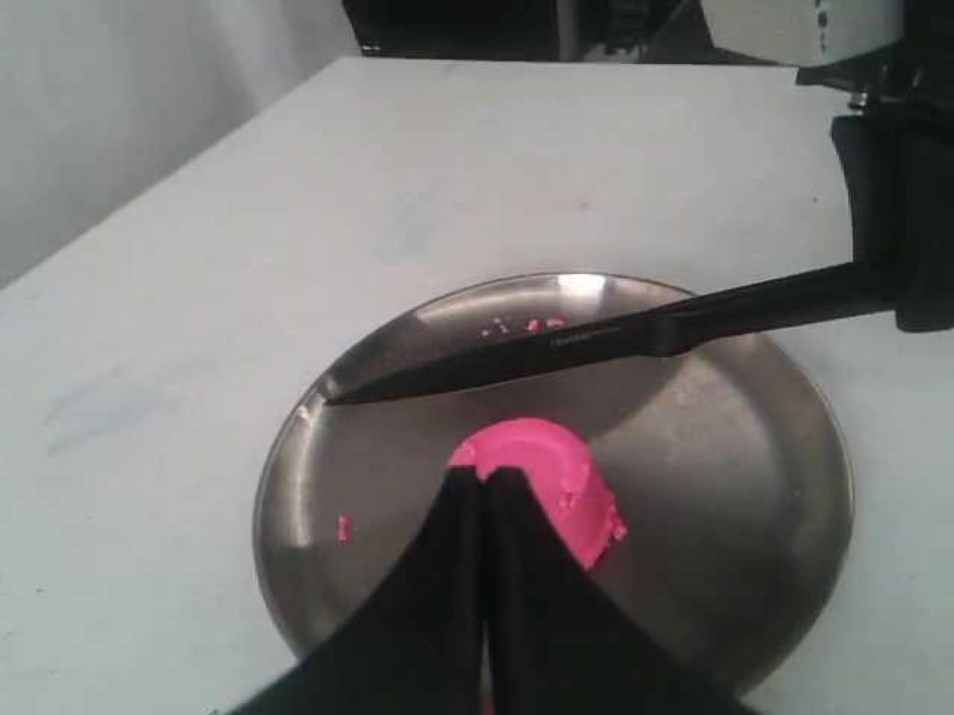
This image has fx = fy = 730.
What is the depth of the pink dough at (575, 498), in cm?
30.9
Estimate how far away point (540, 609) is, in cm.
7.6
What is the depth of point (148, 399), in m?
0.43
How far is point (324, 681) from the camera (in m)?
0.06
